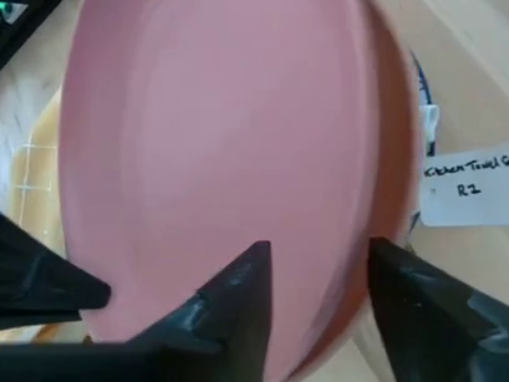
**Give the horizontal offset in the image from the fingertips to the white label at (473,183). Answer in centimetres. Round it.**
8 centimetres right

